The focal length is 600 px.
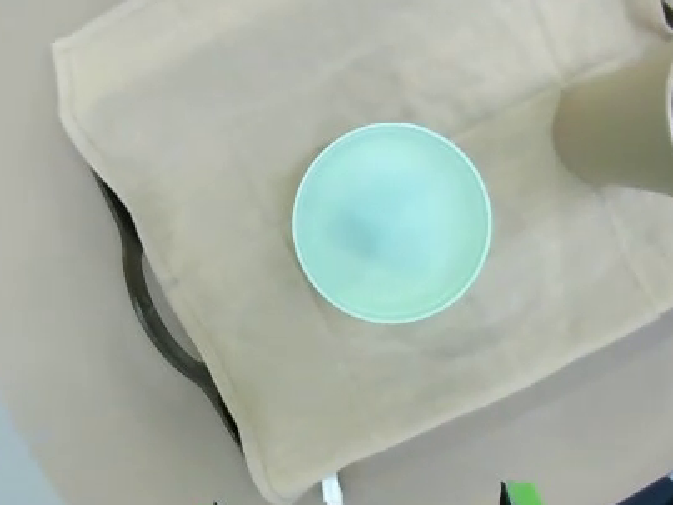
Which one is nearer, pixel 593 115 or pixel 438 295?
pixel 593 115

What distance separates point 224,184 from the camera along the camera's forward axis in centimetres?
38.3

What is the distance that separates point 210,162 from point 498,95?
0.636ft

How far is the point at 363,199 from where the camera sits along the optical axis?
36.2cm

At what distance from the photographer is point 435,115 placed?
0.39 metres

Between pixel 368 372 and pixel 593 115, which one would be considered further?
pixel 368 372

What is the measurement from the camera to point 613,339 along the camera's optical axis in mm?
401

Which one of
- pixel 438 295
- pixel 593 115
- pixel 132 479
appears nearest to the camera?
pixel 593 115

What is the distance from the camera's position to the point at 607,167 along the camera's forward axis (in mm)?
320

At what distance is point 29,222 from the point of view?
0.38 meters

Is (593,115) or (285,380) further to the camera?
(285,380)

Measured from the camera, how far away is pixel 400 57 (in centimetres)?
37.9

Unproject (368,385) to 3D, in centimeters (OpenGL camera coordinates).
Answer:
(2.2, -9.0, -40.0)

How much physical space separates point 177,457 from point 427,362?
7.47 inches

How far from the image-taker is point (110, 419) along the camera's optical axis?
39.7 cm

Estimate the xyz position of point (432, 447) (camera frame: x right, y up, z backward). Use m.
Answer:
(0.070, -0.141, -0.421)

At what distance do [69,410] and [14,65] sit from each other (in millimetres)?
246

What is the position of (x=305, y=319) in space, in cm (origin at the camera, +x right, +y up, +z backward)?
(-2.0, -4.4, -39.8)

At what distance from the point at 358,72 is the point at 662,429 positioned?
0.37 metres

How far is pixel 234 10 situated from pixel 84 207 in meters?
0.16

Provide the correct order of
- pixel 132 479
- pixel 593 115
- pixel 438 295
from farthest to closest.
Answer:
pixel 132 479, pixel 438 295, pixel 593 115

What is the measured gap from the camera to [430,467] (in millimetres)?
423

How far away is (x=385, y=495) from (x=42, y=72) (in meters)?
0.39
